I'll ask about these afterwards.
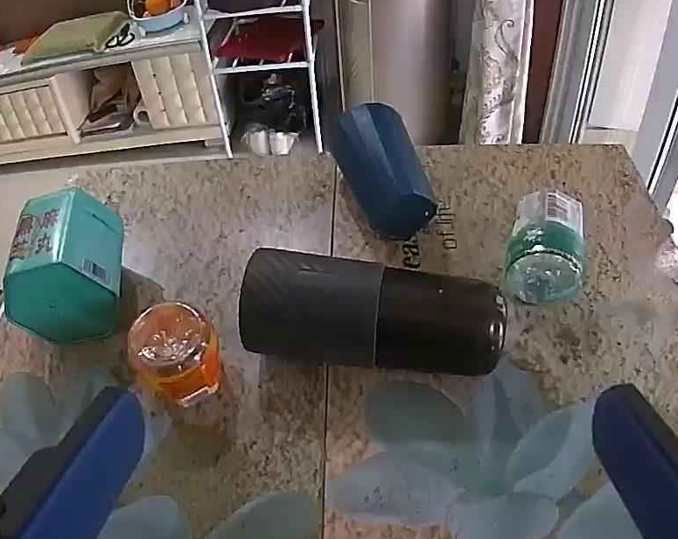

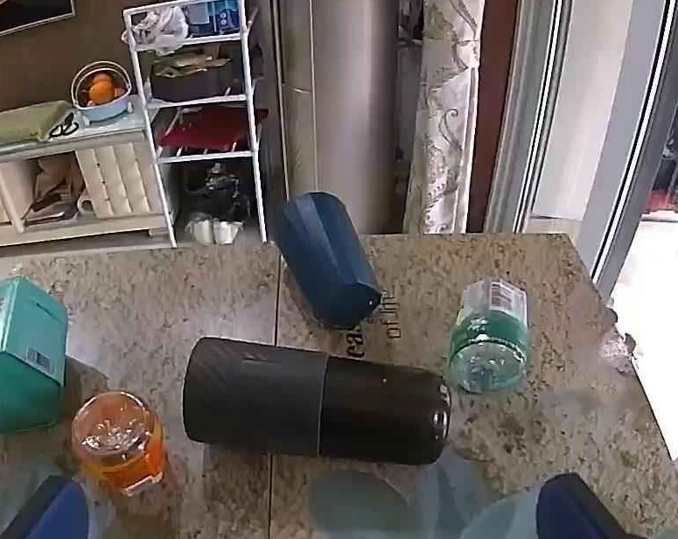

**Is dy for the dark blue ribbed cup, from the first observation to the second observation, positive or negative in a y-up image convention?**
Negative.

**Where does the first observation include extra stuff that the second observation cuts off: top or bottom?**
Bottom.

